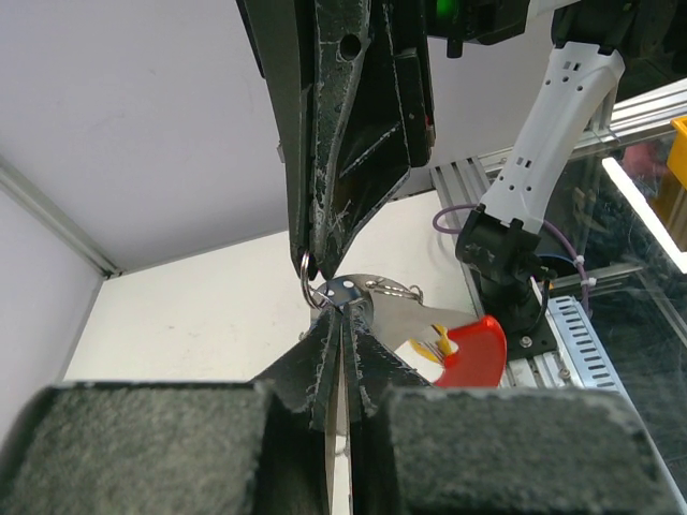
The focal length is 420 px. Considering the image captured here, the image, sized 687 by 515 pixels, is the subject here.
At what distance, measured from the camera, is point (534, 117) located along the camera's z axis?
43.8 centimetres

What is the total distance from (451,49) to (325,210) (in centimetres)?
18.7

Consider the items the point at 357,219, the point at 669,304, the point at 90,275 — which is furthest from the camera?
the point at 90,275

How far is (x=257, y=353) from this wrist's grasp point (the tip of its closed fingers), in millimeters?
519

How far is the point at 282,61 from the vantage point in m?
0.153

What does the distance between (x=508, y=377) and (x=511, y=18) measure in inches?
15.57

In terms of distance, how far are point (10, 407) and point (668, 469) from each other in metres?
0.881

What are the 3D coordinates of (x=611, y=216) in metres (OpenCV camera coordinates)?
(0.388, -0.066, 0.605)

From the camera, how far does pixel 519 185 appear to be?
1.478 ft

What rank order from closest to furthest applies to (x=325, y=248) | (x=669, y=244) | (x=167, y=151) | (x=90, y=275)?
(x=325, y=248) → (x=669, y=244) → (x=167, y=151) → (x=90, y=275)

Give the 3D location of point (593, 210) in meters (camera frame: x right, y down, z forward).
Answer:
(0.370, -0.076, 0.621)

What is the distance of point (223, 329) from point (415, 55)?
1.953ft

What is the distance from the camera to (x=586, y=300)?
53.6 centimetres

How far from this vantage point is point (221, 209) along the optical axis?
0.816 metres

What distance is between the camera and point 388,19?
15.8 cm

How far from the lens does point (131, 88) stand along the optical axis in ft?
2.045

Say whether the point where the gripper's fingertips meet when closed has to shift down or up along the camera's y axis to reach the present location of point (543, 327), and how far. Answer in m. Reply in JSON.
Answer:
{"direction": "down", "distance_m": 0.065}

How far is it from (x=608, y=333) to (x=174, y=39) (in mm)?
680

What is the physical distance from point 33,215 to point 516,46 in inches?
35.07

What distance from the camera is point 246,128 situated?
68.3 cm

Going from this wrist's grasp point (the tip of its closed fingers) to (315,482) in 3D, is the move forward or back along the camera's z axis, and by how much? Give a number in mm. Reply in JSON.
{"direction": "back", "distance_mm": 87}

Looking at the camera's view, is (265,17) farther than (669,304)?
No

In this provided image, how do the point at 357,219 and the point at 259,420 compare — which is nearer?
the point at 259,420

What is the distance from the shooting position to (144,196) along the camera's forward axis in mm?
785

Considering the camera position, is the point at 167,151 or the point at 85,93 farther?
the point at 167,151

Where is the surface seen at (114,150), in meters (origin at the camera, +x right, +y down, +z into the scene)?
(-0.389, -0.188, 0.706)

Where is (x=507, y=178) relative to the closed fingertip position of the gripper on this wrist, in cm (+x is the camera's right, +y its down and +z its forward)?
(17.8, -10.9, 30.9)
